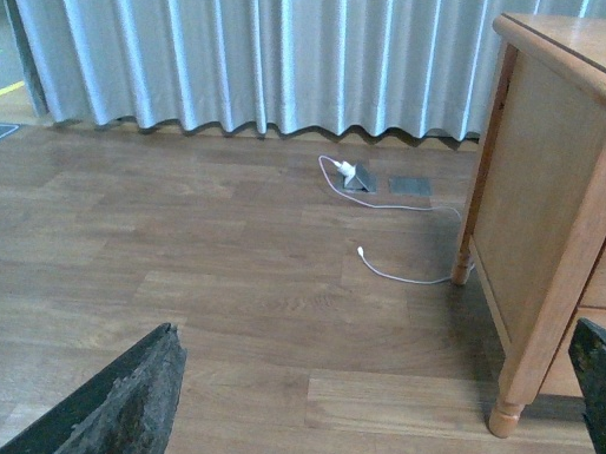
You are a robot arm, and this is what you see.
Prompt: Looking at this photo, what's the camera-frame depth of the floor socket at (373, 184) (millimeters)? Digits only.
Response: 1383

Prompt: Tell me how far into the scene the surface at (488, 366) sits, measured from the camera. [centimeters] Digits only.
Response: 79

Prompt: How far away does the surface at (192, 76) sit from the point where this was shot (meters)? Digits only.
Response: 1.59

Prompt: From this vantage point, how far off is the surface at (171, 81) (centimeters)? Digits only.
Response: 160

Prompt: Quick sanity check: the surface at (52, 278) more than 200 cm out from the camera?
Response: No

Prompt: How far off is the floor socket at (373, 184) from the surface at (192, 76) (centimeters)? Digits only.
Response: 71

